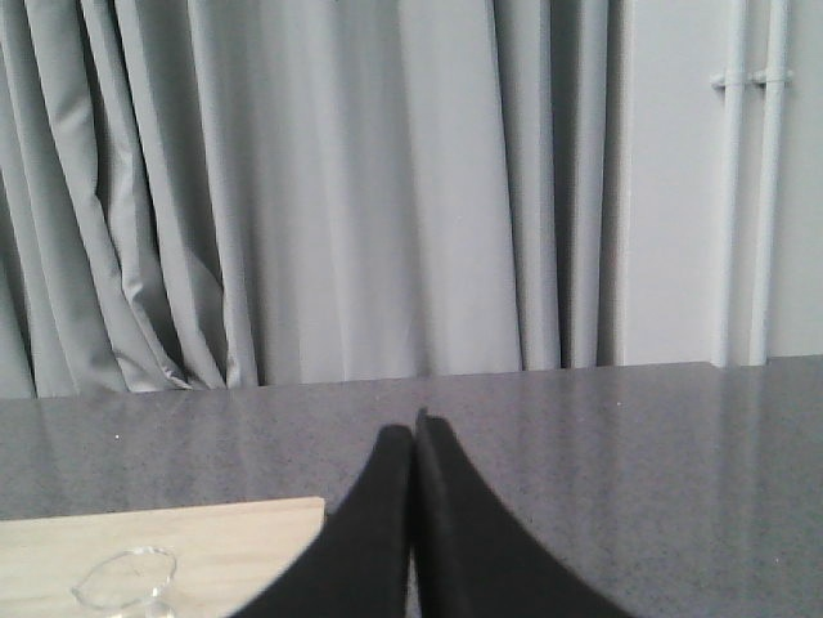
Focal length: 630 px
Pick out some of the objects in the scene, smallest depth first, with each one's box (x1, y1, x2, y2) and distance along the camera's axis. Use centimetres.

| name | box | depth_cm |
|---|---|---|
| light wooden board | [0, 497, 324, 618] | 44.7 |
| white pipe | [748, 0, 788, 364] | 72.3 |
| white pipe | [711, 0, 748, 367] | 72.7 |
| gray curtain | [0, 0, 608, 397] | 78.9 |

